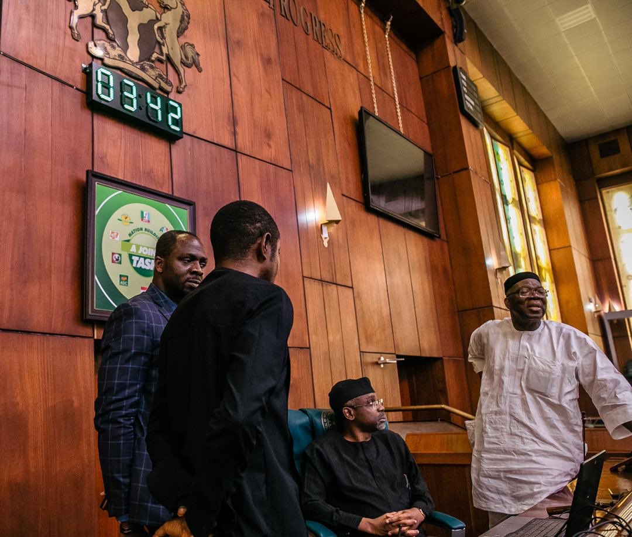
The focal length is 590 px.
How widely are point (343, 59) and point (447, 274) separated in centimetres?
243

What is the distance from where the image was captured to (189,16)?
12.2 feet

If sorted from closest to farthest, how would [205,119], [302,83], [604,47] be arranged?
[205,119] → [302,83] → [604,47]

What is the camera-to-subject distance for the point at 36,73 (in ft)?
9.07

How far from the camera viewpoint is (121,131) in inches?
122

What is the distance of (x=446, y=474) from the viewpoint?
12.2ft

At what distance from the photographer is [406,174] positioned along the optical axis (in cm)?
586

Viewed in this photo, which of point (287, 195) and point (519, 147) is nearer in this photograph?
point (287, 195)

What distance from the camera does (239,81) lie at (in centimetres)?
400

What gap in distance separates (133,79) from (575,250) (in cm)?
848

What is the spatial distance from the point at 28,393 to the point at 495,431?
191 cm

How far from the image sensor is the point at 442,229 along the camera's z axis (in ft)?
21.2

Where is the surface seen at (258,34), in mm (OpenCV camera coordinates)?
(-420, -1720, 4352)

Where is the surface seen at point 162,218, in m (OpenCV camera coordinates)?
(-0.80, -0.26, 3.10)

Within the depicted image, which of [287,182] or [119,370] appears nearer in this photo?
[119,370]

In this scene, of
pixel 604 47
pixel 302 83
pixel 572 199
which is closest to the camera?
pixel 302 83

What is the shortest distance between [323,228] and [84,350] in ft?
7.32

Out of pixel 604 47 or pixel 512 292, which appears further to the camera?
pixel 604 47

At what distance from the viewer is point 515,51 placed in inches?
336

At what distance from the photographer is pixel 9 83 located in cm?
264

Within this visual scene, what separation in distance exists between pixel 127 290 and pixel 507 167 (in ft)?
23.4

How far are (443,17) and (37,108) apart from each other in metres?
5.61

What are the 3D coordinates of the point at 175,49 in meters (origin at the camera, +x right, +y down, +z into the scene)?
(-0.83, -1.30, 3.51)
